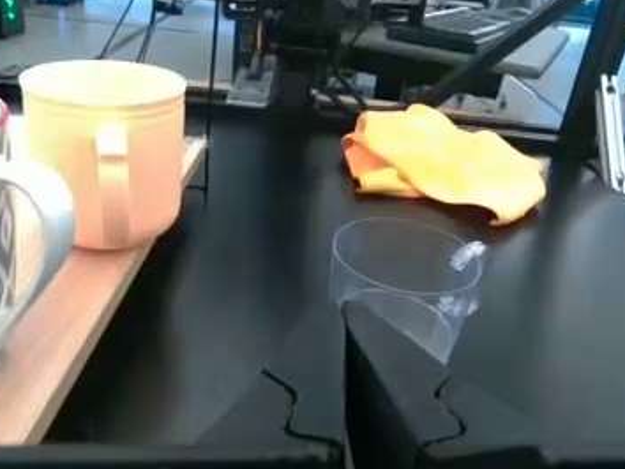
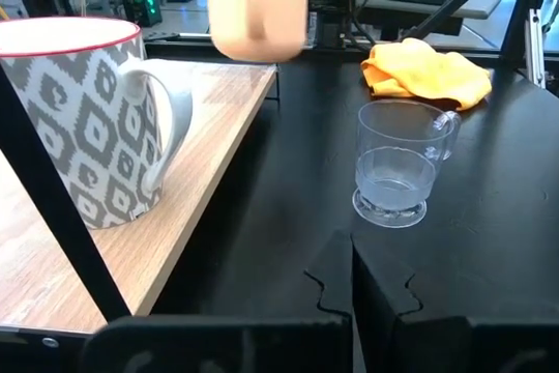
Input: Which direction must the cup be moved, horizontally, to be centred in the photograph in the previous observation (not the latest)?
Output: right
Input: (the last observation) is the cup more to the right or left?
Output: right
